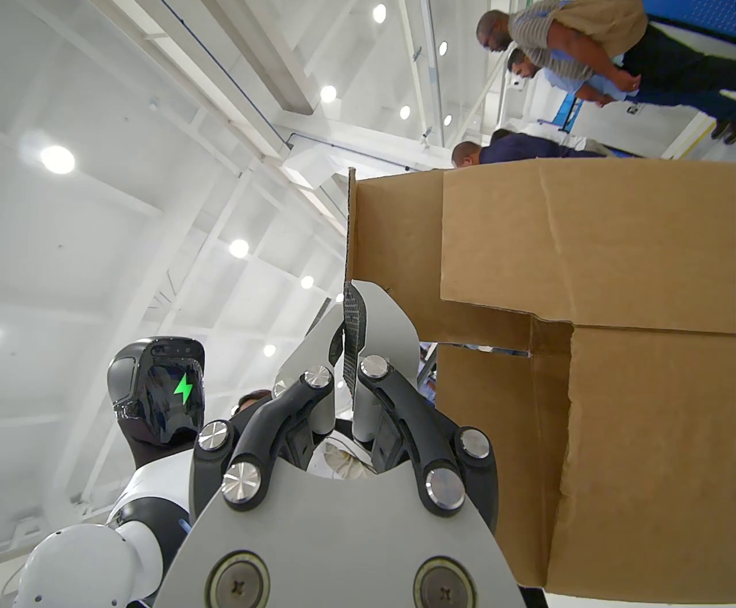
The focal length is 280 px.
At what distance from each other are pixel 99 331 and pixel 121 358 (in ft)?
12.154

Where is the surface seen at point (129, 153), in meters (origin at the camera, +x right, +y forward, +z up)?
(-2.330, 2.732, 1.449)

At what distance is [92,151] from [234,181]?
4.771 feet

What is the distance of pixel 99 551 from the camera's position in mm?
265

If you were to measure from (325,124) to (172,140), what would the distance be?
1754mm

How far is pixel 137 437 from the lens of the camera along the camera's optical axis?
503 millimetres

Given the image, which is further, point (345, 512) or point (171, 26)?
point (171, 26)

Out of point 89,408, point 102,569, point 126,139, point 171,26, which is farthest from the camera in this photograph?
point 89,408

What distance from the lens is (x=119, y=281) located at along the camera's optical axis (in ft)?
10.250

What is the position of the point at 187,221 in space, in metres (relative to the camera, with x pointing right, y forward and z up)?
(-2.030, 3.303, 0.875)

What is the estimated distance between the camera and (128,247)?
3.064 meters

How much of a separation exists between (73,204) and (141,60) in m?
1.551

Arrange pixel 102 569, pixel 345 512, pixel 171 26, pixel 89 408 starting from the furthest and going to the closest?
pixel 89 408, pixel 171 26, pixel 102 569, pixel 345 512

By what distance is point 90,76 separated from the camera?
7.428 ft

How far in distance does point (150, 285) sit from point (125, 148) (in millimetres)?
1477

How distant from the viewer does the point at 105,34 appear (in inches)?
86.45

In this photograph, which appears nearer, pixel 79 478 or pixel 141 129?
pixel 141 129

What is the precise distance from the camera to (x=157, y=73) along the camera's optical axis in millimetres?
2636

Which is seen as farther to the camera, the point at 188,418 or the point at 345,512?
the point at 188,418

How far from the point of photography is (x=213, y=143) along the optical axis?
329.7 centimetres

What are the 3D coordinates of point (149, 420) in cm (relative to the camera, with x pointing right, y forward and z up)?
(-38.1, 49.6, -23.4)

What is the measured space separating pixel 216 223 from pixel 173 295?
1.091 m

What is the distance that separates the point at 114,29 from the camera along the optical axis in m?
2.227
